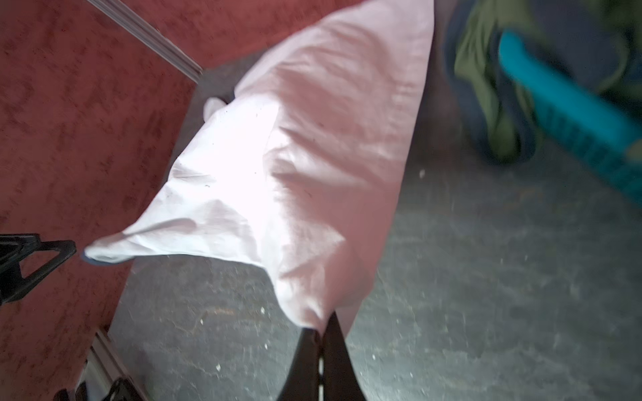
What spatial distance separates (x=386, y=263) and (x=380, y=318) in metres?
0.057

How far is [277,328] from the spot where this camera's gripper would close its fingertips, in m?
0.261

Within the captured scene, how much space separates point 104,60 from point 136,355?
0.648 m

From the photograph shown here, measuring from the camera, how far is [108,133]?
1.877ft

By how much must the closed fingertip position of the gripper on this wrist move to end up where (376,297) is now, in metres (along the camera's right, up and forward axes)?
(0.070, -0.061, 0.168)

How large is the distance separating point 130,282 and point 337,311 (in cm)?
68.8

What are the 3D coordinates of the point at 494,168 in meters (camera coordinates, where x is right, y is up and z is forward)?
(0.186, 0.026, 0.236)

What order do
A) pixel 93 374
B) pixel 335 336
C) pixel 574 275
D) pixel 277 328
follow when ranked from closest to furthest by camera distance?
pixel 335 336 → pixel 574 275 → pixel 277 328 → pixel 93 374

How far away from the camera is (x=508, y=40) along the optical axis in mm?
163

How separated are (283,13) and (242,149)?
0.394 m

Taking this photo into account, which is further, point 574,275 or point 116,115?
point 116,115

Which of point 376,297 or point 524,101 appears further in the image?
point 376,297

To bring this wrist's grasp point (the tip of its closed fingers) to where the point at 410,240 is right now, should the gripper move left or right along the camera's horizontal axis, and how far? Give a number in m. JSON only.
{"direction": "right", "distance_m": 0.109}

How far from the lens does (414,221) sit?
263 millimetres

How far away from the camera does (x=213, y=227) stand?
0.248 m

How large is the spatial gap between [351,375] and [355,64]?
0.953 ft

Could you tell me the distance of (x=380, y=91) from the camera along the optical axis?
0.260 meters

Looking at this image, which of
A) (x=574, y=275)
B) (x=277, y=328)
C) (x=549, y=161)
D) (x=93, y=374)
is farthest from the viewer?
(x=93, y=374)

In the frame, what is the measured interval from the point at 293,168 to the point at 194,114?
2.062ft

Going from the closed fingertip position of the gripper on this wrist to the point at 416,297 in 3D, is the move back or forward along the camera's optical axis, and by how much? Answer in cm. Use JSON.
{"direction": "forward", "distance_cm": 14.7}

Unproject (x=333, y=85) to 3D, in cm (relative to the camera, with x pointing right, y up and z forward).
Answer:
(1.9, 11.3, 24.6)

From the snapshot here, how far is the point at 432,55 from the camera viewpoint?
1.008 ft

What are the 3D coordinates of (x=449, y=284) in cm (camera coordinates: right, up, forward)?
(13.5, -8.5, 22.9)

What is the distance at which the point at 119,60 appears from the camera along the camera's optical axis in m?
0.578

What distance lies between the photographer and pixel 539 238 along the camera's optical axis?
0.204m

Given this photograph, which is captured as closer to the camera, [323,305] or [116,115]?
[323,305]

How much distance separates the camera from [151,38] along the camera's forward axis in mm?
615
